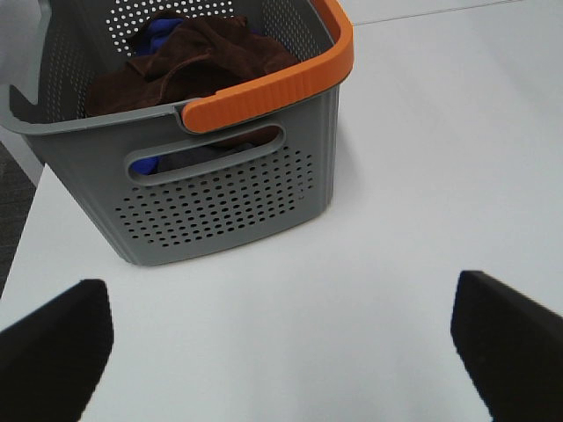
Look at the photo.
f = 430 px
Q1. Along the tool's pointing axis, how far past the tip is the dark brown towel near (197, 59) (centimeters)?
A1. 37.3 centimeters

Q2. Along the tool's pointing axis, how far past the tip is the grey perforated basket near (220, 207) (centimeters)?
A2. 25.0 centimeters

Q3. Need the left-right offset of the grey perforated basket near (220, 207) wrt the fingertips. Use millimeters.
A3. left 49 millimeters

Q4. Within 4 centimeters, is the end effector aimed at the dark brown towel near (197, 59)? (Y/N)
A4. N

